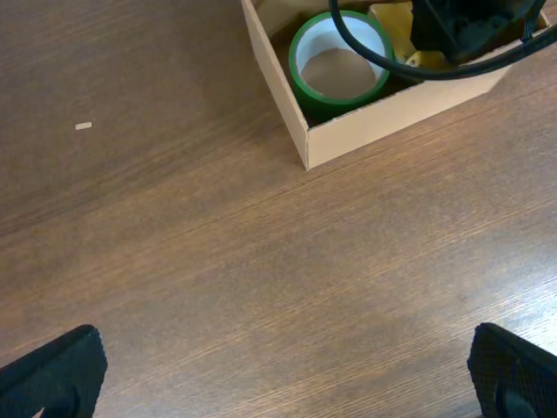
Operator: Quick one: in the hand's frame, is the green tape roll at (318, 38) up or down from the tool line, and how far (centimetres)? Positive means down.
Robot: -6.1
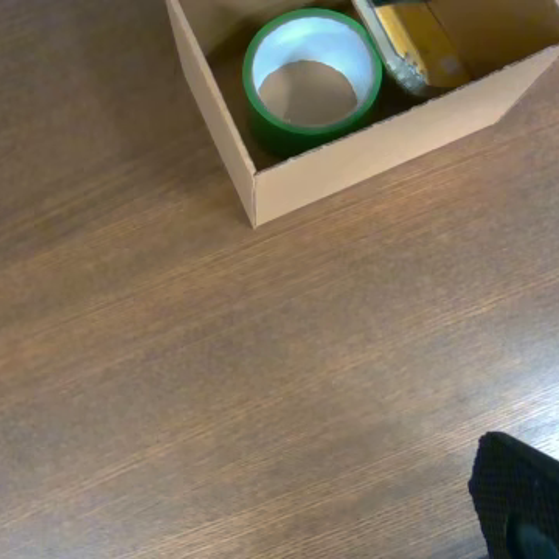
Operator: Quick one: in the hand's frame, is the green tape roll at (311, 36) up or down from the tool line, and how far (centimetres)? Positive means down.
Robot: -7.1
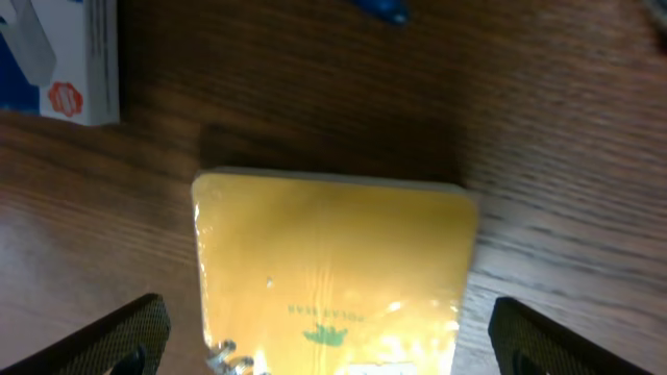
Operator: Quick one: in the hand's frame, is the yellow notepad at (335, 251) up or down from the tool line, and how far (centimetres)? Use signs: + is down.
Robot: -1.3
